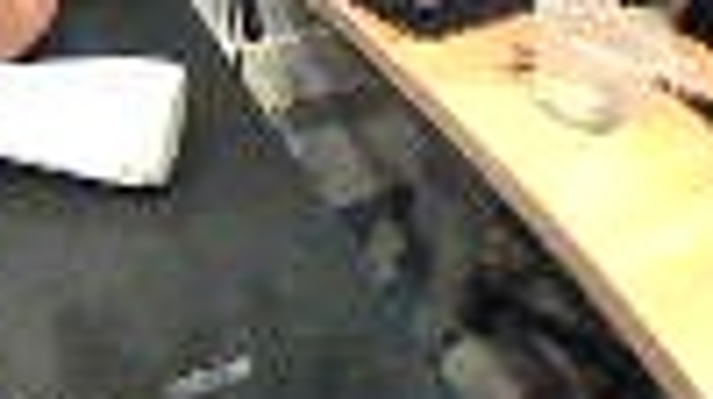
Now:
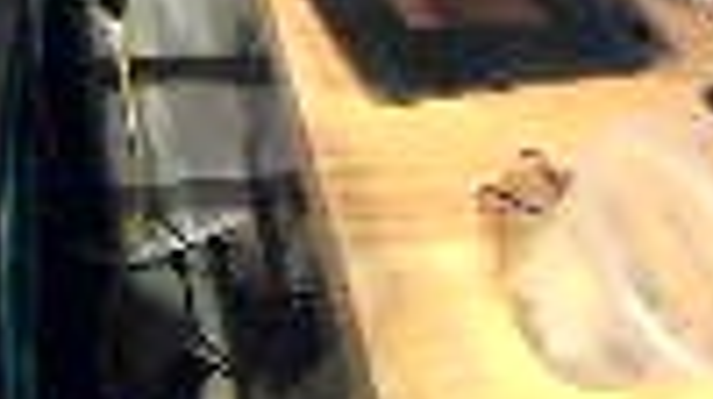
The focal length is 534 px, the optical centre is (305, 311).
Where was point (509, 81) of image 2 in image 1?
[491, 17]
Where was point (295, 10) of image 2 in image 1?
[356, 12]
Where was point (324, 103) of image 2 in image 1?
[396, 48]
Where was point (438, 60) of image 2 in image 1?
[446, 17]
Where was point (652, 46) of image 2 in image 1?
out of view
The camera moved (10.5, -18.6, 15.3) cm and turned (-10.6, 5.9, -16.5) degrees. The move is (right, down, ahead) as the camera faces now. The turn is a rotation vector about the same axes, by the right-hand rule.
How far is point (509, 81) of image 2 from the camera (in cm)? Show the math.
Same point in image 1: (491, 17)
Lens distortion: too large to triangulate
Estimated depth ≈ 30.1 cm
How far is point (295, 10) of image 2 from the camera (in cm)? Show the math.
Same point in image 1: (356, 12)
Lens distortion: too large to triangulate
Estimated depth ≈ 28.8 cm
